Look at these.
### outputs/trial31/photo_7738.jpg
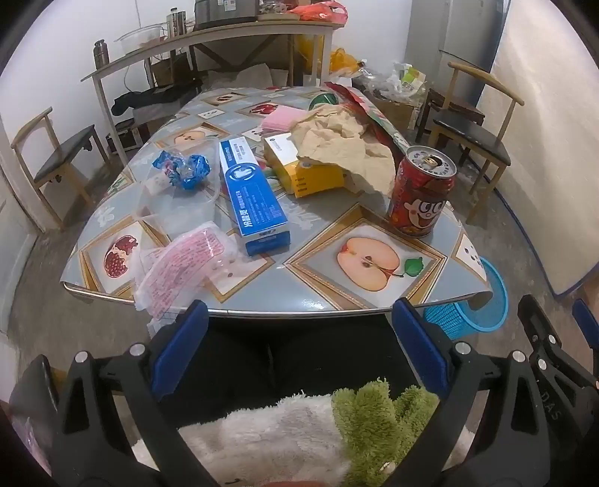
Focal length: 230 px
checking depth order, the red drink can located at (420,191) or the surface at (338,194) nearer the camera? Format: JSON {"answer": "red drink can located at (420,191)"}
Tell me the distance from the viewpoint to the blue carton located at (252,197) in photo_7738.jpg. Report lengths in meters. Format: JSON {"answer_m": 0.239}
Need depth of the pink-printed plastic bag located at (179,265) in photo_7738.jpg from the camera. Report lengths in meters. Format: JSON {"answer_m": 0.186}
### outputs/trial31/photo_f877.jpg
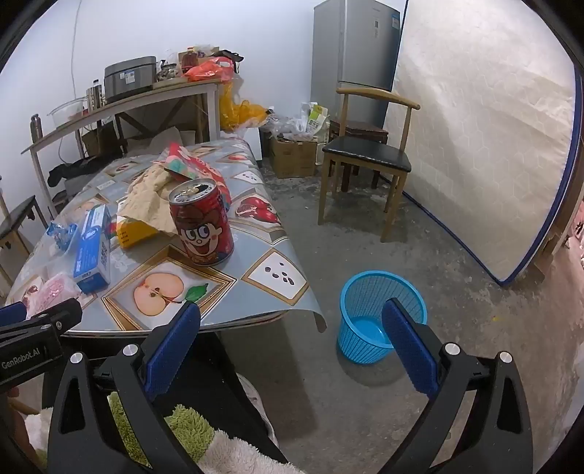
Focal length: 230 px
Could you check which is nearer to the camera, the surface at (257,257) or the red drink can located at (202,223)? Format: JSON {"answer": "red drink can located at (202,223)"}
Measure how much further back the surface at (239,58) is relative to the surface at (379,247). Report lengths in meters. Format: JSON {"answer_m": 0.367}
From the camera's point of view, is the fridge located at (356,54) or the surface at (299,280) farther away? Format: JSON {"answer": "fridge located at (356,54)"}
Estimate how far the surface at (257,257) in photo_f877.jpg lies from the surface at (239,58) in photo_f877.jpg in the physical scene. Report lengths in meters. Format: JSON {"answer_m": 1.988}
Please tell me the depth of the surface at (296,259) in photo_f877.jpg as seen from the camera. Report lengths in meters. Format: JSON {"answer_m": 0.303}
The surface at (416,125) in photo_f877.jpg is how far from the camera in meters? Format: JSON {"answer_m": 1.261}
